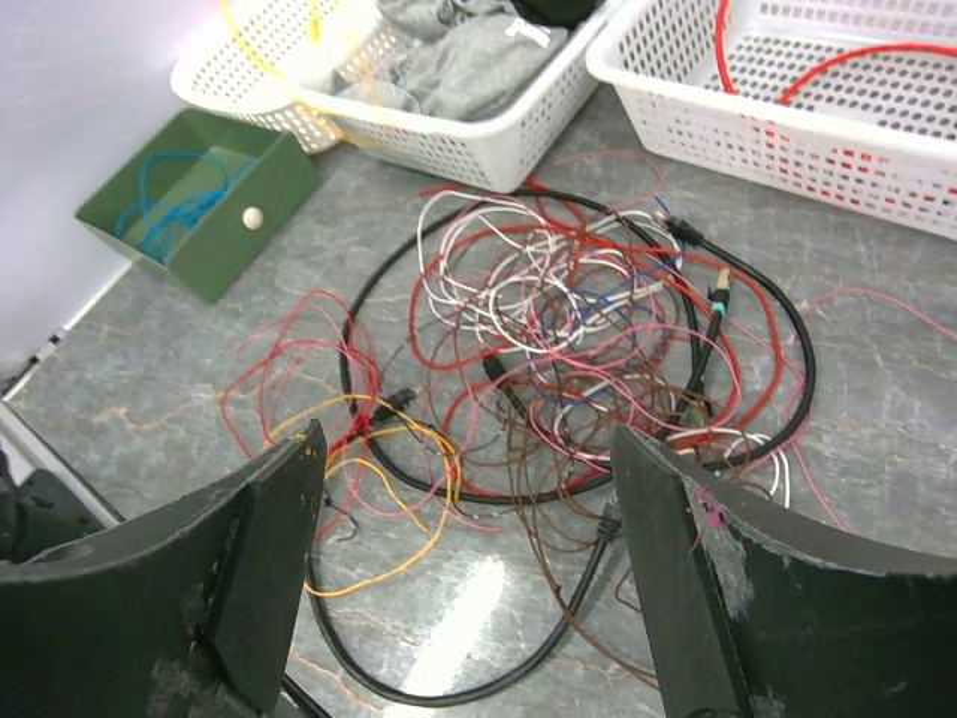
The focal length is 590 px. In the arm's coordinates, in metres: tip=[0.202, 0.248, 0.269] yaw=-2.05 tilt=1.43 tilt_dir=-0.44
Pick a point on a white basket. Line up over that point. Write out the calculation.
White basket: at (862, 142)
Where the gripper would land: (579, 605)
Gap right in the image ~ 0.206 m
Gap up in the image ~ 0.233 m
Image right, in the arm's axes = (cos(yaw), sin(yaw)) = (cos(-2.05), sin(-2.05)) = (-0.461, -0.887)
Image up, in the arm's axes = (-sin(yaw), cos(yaw)) = (0.887, -0.461)
Move = gap right * image right + gap up * image up = 0.206 * (-0.461, -0.887) + 0.233 * (0.887, -0.461) = (0.112, -0.290) m
Target = tip + move = (0.202, 0.248) + (0.112, -0.290) = (0.314, -0.042) m
Distance to move = sqrt(0.112**2 + (-0.290)**2) = 0.311 m
Lined up before the move (within 0.02 m)? 0.311 >= 0.02, so no
